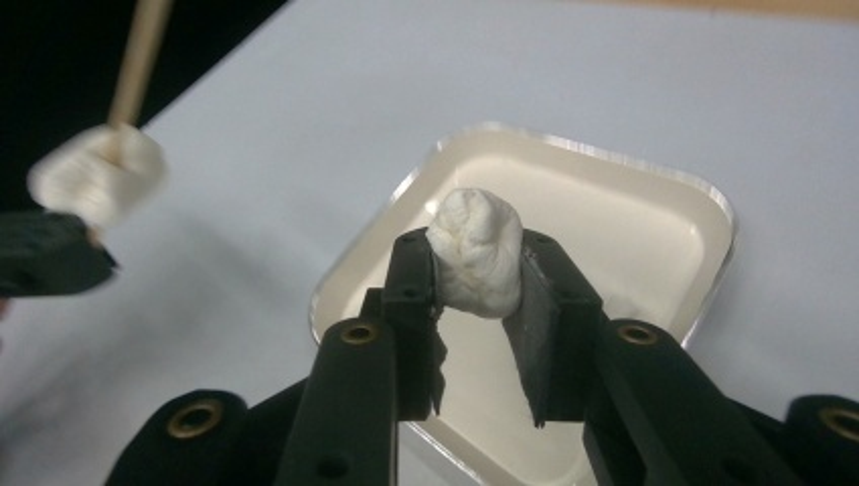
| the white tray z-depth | 8 in |
